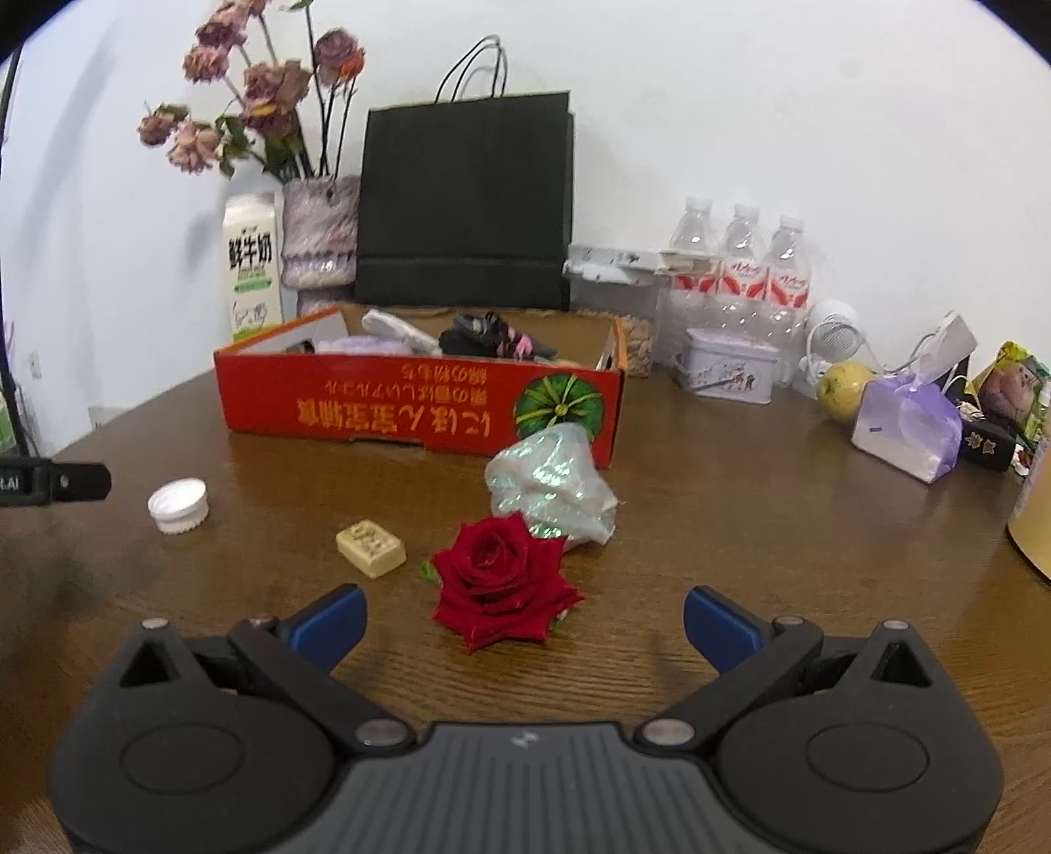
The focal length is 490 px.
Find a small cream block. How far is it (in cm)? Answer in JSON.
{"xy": [369, 546], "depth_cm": 22.4}
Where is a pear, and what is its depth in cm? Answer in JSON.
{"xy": [845, 392], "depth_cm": 42.5}
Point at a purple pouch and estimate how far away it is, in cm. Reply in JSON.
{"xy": [910, 424], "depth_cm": 34.5}
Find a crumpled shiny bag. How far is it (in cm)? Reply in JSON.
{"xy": [551, 487], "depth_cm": 21.2}
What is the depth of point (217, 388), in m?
0.476
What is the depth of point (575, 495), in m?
0.216
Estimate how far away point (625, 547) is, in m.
0.255
